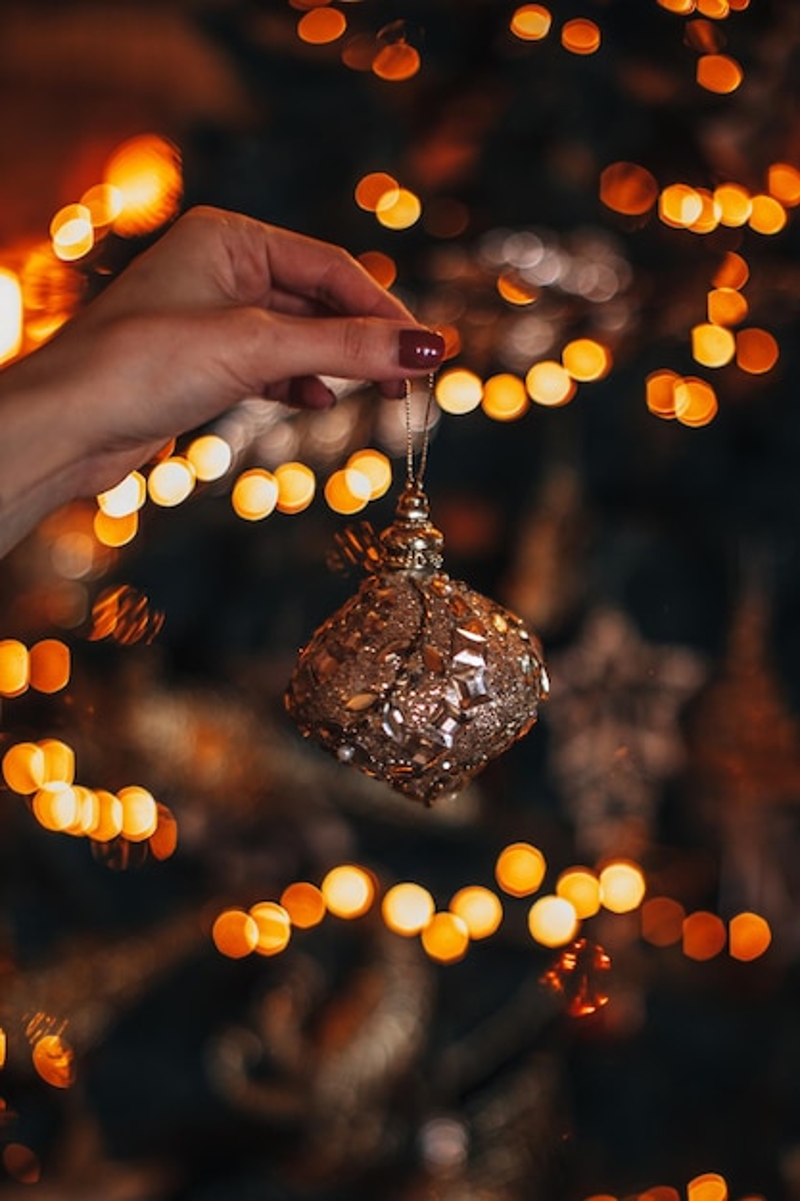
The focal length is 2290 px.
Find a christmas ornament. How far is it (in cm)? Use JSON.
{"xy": [417, 664], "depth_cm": 62.2}
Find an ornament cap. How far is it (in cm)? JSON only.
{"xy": [411, 536], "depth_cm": 64.1}
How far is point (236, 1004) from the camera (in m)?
0.958
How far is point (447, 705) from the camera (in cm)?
62.1
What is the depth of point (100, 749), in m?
0.955
